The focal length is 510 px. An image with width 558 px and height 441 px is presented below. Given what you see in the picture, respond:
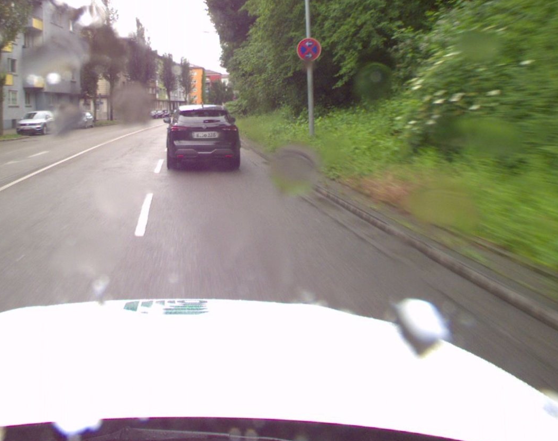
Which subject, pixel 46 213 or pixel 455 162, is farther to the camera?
pixel 455 162

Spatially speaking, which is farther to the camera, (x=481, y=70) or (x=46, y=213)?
(x=481, y=70)

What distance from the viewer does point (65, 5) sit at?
47.2 m

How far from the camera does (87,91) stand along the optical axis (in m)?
56.2

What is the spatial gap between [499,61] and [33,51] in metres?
41.7

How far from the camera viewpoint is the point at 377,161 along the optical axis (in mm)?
9911

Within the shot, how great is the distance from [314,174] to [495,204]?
508 cm

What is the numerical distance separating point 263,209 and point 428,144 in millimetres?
3560

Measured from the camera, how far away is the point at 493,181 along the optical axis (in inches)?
283

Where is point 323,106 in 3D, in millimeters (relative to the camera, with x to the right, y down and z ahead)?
(1740, -4630, 21797)

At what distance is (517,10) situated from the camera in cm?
1087

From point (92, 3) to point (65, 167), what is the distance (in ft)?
130

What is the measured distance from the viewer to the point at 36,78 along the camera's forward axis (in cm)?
4311

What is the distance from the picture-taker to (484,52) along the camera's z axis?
9474 millimetres

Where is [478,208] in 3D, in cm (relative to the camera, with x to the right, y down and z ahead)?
(204, -19, 625)

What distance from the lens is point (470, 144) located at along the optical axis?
883 cm

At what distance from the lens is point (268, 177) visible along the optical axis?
11.5 m

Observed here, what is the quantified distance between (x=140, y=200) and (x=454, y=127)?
17.2 feet

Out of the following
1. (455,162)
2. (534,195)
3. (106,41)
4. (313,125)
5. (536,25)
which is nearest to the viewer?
(534,195)

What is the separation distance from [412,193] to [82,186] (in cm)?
590

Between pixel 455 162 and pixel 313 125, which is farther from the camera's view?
pixel 313 125

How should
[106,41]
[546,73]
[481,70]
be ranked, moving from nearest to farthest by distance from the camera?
[546,73]
[481,70]
[106,41]

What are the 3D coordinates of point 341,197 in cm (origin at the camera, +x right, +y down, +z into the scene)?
(89, -39, 861)
